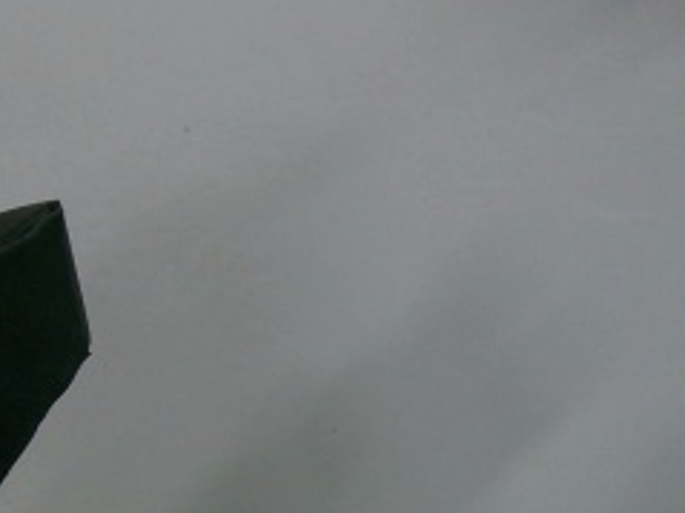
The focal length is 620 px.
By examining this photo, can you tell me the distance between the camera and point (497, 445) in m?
0.151

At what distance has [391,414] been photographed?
0.155 meters

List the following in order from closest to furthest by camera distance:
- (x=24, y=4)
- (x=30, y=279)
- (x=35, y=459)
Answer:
(x=30, y=279) → (x=35, y=459) → (x=24, y=4)

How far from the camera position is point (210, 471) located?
0.483 feet

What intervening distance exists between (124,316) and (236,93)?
84 mm

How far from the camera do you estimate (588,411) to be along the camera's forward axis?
0.511 feet

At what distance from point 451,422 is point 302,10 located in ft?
0.513

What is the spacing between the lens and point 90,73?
0.694 feet

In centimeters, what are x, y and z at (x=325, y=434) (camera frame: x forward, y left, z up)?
(15.2, 0.4, -4.4)

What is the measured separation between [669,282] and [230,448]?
0.129 metres

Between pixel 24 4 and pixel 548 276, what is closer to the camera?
pixel 548 276

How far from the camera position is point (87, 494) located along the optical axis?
0.144m

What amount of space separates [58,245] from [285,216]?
0.102m

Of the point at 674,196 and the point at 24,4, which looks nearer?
the point at 674,196

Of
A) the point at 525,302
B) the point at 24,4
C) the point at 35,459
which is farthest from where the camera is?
the point at 24,4

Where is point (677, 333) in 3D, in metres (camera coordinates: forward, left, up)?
(0.167, -0.092, -0.021)

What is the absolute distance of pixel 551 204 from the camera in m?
0.188

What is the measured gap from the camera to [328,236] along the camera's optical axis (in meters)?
0.181

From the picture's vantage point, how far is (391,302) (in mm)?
170

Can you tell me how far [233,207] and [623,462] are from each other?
126 millimetres

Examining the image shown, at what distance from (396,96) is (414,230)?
0.053 m

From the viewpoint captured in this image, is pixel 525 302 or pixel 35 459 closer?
pixel 35 459

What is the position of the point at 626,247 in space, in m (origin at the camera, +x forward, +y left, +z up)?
(0.180, -0.083, 0.002)
